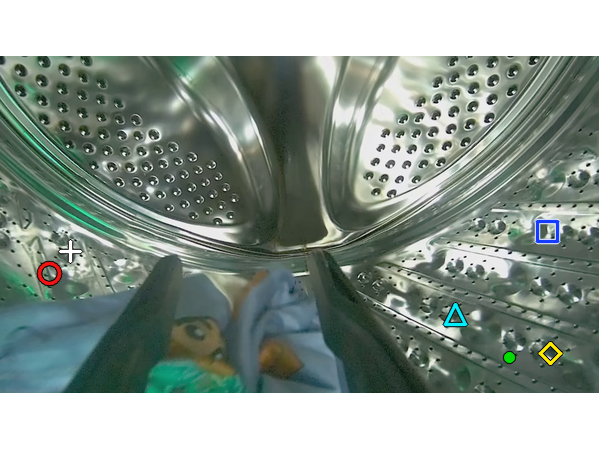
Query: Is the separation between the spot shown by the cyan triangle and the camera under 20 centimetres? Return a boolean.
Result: False
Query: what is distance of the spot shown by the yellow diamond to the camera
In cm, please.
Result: I'd say 23.2 centimetres.
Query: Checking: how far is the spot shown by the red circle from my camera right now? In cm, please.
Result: Close to 23.0 centimetres.
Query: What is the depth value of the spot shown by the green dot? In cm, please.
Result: Around 24.6 centimetres.
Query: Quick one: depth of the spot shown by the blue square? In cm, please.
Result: Its depth is about 26.9 centimetres.
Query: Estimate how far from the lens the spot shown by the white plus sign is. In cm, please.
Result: Depth: 25.2 centimetres.
